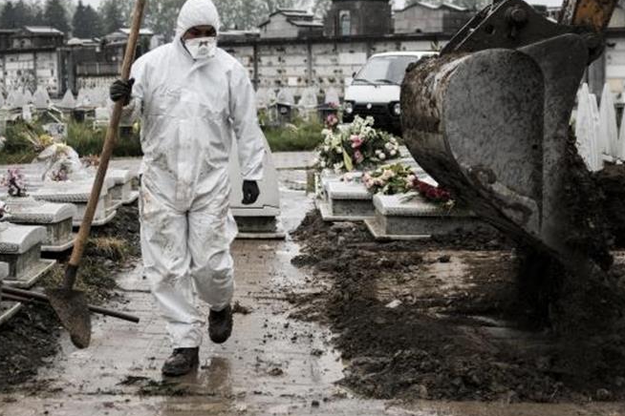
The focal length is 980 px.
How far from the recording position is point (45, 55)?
1503 inches

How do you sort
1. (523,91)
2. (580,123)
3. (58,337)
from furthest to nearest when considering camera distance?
1. (580,123)
2. (58,337)
3. (523,91)

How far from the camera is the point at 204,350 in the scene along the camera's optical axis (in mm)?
5907

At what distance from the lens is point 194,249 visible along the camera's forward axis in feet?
18.4

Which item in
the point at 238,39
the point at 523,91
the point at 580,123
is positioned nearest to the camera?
the point at 523,91

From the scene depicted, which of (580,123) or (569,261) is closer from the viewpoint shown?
(569,261)

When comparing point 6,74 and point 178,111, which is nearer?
point 178,111

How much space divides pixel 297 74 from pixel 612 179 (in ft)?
99.3

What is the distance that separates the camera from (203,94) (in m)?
5.65

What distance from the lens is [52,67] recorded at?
3808 centimetres

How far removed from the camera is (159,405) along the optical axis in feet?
15.6

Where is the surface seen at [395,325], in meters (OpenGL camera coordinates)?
(0.50, -0.71, -5.94)

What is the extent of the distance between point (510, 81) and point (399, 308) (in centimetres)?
200

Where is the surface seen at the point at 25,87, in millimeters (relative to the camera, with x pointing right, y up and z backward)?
(-10784, 4547, -36739)

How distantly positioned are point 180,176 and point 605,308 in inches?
98.7

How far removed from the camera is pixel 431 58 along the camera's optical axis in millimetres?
5549

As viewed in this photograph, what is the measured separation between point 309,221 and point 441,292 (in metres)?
3.96

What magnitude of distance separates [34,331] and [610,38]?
1097 inches

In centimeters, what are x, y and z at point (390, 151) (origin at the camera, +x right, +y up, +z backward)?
(103, 75, -1286)

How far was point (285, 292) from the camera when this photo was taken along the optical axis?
754 cm

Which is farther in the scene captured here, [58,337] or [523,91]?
[58,337]

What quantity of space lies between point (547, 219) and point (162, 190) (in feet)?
7.03

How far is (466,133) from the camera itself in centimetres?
498
